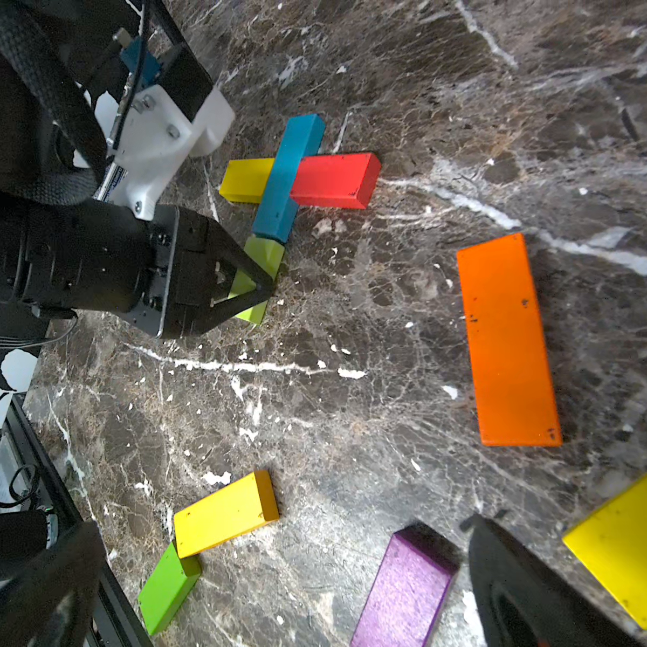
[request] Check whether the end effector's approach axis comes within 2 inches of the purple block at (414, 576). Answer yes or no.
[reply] no
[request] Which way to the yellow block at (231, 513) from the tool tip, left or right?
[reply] left
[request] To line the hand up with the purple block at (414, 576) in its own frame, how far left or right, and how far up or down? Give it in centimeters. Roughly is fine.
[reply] right: 6 centimeters, down: 8 centimeters
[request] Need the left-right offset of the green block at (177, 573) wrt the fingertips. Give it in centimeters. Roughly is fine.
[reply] left: 8 centimeters
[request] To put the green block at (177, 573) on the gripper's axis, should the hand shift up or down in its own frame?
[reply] down
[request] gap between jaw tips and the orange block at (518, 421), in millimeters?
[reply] 118 millimeters
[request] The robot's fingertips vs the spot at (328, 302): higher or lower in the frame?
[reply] lower
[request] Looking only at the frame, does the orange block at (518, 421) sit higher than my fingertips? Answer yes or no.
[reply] yes
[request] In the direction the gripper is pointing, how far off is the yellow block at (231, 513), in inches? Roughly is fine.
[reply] 4 inches
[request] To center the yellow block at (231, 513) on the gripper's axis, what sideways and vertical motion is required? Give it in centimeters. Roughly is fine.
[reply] left: 3 centimeters, down: 12 centimeters
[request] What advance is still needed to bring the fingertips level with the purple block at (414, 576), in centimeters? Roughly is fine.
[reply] 4 centimeters
